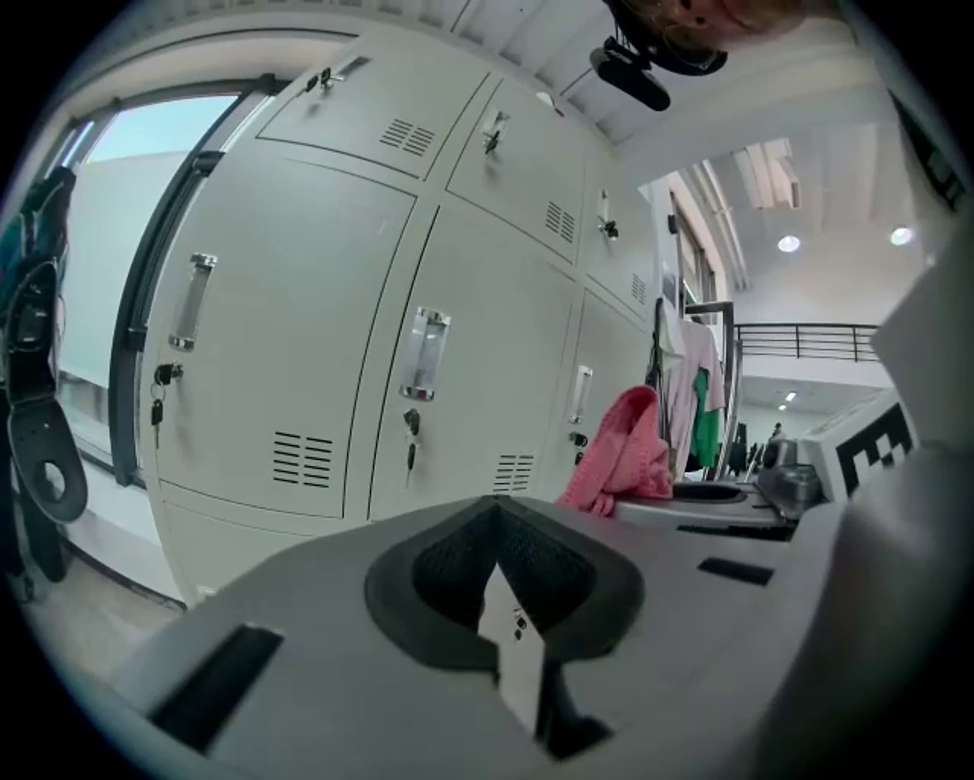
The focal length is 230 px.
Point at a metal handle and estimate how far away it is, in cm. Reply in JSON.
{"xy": [431, 326], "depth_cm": 26.9}
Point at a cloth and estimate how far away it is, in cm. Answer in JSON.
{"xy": [627, 456], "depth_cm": 12.6}
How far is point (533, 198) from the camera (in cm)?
32.7
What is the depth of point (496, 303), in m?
0.31
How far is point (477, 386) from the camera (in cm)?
30.6
